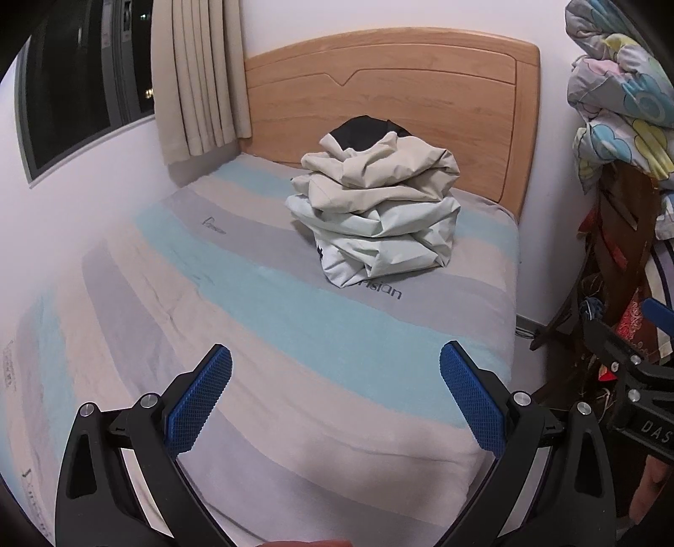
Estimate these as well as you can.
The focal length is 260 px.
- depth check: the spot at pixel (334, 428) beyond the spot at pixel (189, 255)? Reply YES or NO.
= NO.
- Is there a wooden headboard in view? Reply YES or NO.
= YES.
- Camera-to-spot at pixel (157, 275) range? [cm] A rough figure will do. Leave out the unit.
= 63
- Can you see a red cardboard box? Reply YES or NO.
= NO.
